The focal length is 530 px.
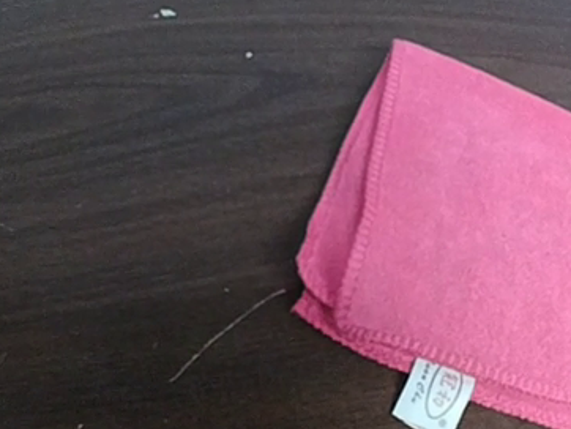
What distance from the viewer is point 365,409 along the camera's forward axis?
18.2cm

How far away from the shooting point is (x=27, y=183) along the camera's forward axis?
21.2 cm

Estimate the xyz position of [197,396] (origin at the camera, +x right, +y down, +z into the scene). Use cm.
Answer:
(-3.2, 6.4, 17.9)

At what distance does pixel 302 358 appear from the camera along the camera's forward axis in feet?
0.619

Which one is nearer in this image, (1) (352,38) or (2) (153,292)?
(2) (153,292)

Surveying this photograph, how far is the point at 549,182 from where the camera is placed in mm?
224

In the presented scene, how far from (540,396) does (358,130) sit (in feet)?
0.448

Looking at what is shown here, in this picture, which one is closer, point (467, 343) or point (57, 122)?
point (467, 343)

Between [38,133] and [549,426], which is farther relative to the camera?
[38,133]

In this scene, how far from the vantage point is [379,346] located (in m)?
0.189

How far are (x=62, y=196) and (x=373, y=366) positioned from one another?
0.143m

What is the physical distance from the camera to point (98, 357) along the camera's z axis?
0.181 metres

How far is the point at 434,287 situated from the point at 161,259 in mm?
105

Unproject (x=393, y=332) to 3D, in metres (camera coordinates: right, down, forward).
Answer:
(0.038, 0.042, 0.185)

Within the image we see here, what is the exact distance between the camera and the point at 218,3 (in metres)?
0.277

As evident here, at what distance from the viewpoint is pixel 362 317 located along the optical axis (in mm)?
186

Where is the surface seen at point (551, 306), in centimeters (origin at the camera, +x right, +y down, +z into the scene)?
(10.7, 3.8, 19.3)

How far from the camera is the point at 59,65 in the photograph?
245 mm

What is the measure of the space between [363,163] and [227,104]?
0.229 feet

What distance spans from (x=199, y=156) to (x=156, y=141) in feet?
0.069

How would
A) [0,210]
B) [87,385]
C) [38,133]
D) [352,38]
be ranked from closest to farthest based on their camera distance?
[87,385], [0,210], [38,133], [352,38]

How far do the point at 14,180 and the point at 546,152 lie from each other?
0.245 meters

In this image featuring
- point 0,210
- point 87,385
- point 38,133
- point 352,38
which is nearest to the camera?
point 87,385
